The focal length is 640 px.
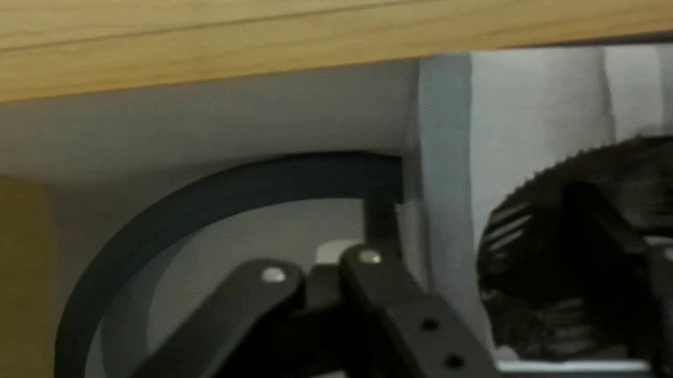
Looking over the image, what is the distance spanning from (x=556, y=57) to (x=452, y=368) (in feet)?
0.322

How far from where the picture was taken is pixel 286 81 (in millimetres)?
178

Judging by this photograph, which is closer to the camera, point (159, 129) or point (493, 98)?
point (493, 98)

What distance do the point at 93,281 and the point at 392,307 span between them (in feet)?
0.735

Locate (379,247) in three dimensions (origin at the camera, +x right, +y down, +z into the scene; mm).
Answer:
(9, 12, 129)

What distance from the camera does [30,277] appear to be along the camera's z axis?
0.310 meters

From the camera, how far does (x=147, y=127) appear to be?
0.724ft

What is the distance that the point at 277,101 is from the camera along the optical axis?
0.196 metres

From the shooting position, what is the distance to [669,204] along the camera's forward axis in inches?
6.14

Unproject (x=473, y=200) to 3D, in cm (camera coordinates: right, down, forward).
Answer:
(3.4, 0.3, 15.6)

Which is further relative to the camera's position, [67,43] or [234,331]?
[67,43]

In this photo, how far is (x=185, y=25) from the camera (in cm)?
17.9

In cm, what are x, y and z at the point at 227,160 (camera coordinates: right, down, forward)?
(-4.7, -1.2, 27.9)

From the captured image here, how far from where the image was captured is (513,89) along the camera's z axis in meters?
0.156

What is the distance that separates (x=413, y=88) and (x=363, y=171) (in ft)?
0.302

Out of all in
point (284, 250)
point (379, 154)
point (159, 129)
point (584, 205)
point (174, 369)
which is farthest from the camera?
point (284, 250)

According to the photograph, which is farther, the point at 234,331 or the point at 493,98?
the point at 493,98

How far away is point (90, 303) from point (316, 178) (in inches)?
4.58

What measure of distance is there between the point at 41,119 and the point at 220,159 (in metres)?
0.084

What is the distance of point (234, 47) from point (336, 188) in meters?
0.116

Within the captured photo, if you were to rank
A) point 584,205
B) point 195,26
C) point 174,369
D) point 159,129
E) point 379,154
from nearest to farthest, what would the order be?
point 174,369
point 584,205
point 195,26
point 159,129
point 379,154

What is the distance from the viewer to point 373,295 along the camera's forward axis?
0.367 feet

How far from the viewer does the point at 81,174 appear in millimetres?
293
